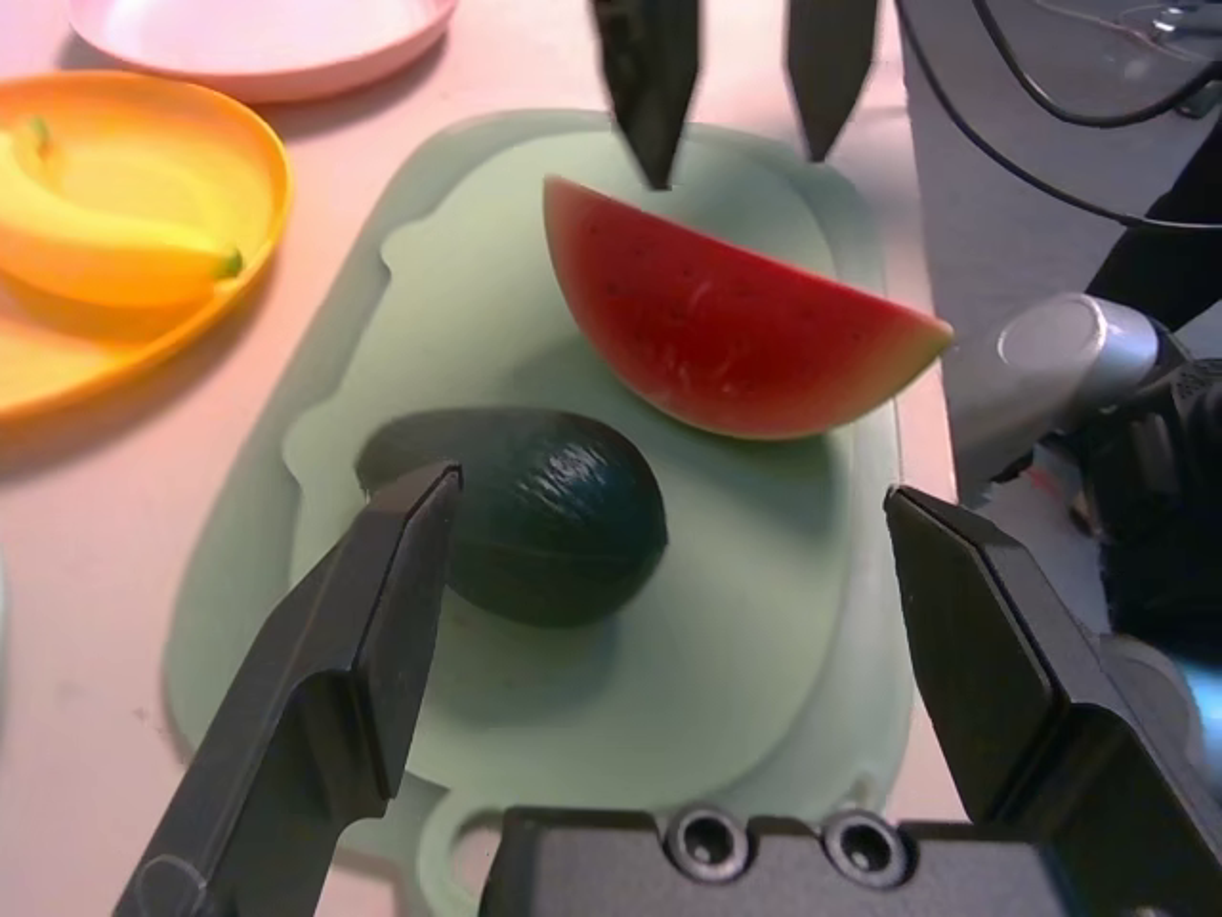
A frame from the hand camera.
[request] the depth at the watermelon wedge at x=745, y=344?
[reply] 21.9 centimetres
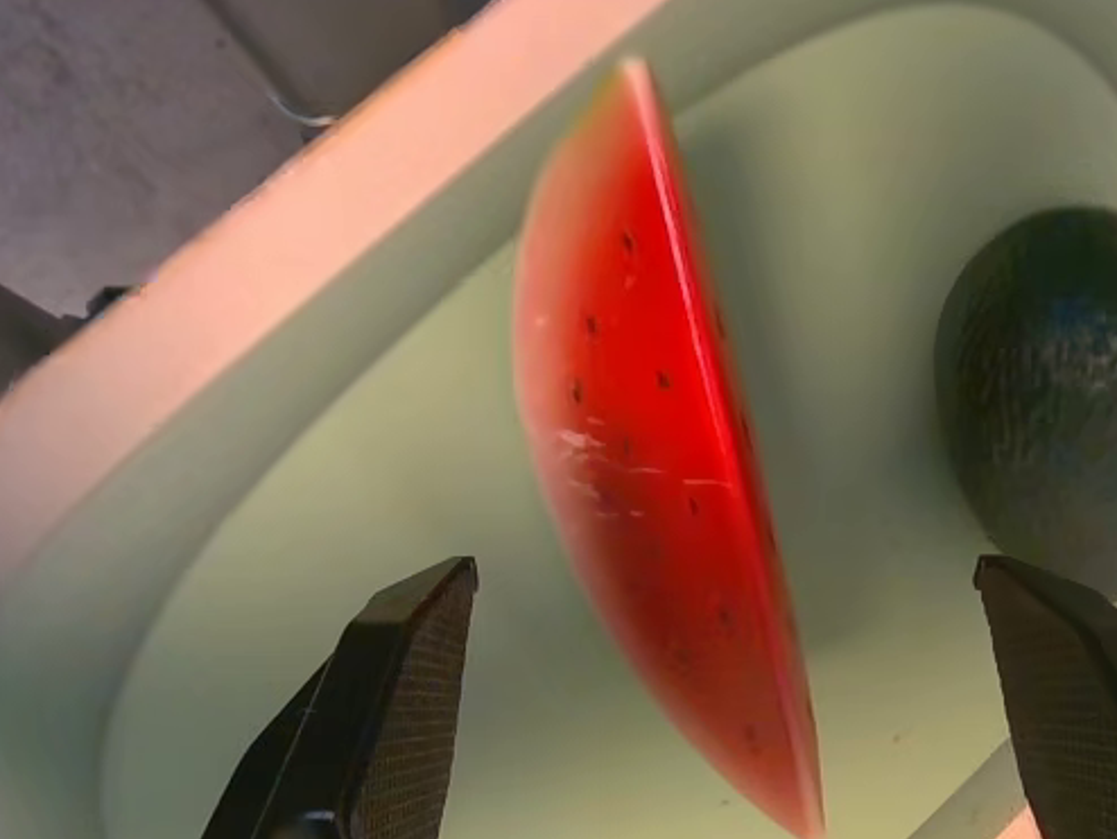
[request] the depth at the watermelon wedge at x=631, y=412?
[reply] 14.8 centimetres
